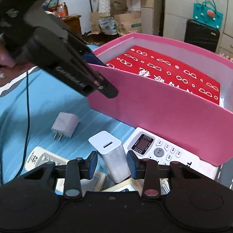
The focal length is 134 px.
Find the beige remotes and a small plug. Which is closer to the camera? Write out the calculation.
Beige remotes: at (41, 159), depth: about 20.2 cm
Small plug: at (65, 125), depth: about 24.2 cm
Comparison: 20.2 < 24.2
Answer: beige remotes
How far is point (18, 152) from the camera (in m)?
0.232
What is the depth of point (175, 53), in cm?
26.9
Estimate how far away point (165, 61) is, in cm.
27.1
